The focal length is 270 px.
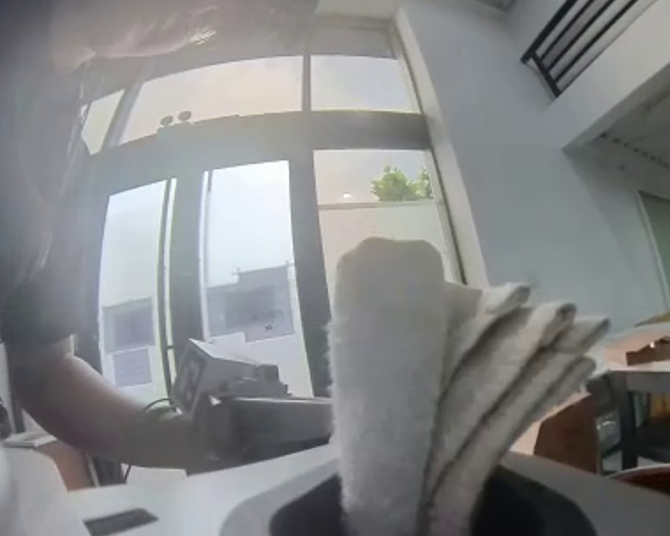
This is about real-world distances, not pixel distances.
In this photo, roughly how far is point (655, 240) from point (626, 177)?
0.768m

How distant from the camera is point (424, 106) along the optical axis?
2018 millimetres

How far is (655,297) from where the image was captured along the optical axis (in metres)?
1.339

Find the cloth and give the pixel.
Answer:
(411, 388)

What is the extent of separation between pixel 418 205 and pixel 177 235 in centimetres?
164.7

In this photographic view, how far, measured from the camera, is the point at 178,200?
5.860 feet

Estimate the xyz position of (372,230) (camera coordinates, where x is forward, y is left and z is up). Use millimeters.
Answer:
(1808, -249, 259)

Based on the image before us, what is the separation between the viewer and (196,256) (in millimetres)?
1679

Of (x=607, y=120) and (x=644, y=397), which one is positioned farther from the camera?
(x=607, y=120)

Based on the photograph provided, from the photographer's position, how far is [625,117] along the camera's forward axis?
1453mm

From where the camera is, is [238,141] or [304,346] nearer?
[304,346]

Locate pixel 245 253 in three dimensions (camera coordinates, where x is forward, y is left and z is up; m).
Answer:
(1.711, 0.555, 0.098)

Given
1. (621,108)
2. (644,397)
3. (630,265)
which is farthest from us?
(630,265)

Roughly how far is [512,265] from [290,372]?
4.934 feet

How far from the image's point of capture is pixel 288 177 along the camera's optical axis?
74.07 inches

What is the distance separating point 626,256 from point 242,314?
10.034 ft

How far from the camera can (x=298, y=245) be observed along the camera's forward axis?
172.5 centimetres

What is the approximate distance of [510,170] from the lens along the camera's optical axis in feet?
5.327
